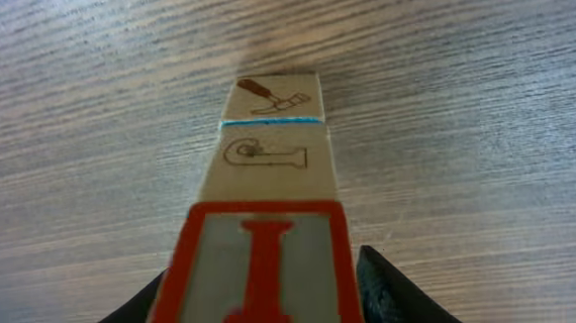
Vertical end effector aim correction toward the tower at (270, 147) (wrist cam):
up
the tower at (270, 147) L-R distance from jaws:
left 0.003 meters
